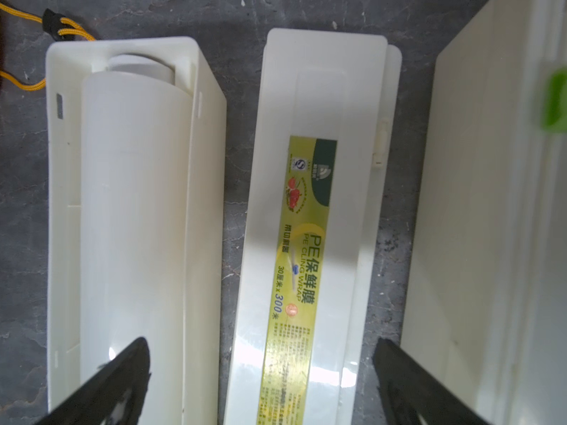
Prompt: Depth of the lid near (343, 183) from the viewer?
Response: 13.4 centimeters.

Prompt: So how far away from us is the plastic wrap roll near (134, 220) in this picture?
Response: Somewhere near 12.4 centimeters.

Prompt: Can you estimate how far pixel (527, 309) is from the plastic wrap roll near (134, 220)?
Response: The distance is about 18.8 centimeters.

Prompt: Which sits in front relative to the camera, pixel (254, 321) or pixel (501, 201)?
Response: Pixel (501, 201), by the look of it.

